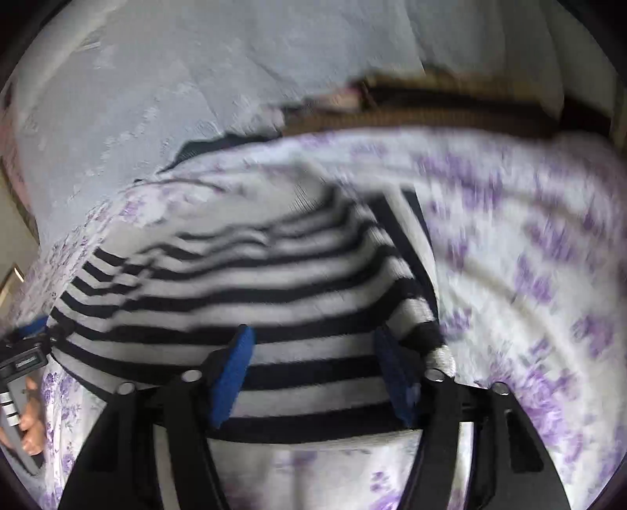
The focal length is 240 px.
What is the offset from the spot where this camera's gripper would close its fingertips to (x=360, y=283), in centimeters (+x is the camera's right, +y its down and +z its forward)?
(2.6, -2.6, 1.4)

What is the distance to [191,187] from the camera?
34.1 cm

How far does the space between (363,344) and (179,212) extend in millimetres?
294

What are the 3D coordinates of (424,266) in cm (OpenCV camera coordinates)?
(6.4, 0.0, 13.1)

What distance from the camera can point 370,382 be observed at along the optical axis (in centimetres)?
9.8

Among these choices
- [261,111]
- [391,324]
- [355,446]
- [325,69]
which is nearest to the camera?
[355,446]

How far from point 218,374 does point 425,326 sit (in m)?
0.088

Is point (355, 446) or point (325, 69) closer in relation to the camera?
point (355, 446)

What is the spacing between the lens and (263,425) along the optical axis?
9.2 cm

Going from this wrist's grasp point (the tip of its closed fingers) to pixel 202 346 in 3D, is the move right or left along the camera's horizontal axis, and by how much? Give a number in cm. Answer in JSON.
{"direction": "left", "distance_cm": 6.9}

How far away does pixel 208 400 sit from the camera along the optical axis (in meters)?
0.066

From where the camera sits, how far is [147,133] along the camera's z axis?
17.49 inches

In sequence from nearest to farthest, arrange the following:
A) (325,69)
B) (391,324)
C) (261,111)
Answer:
(391,324) < (325,69) < (261,111)

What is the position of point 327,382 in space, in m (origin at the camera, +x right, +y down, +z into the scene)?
(0.006, 0.054, 0.104)

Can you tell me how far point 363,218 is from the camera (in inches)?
6.89

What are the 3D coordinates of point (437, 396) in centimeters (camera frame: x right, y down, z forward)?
(3.9, 4.1, 6.1)

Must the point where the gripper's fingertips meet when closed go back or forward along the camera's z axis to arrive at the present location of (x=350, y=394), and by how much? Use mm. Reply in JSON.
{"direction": "back", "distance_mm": 33}

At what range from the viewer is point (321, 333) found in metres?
0.125

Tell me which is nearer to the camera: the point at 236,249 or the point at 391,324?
the point at 391,324

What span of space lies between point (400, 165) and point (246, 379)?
219 millimetres

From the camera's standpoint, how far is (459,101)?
1.128 ft

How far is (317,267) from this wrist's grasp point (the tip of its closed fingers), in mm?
50

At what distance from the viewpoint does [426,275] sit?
0.127m

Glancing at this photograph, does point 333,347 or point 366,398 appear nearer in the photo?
point 366,398

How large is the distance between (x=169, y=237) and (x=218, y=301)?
13.5cm

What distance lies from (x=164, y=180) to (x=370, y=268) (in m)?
0.466

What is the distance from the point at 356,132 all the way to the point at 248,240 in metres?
0.207
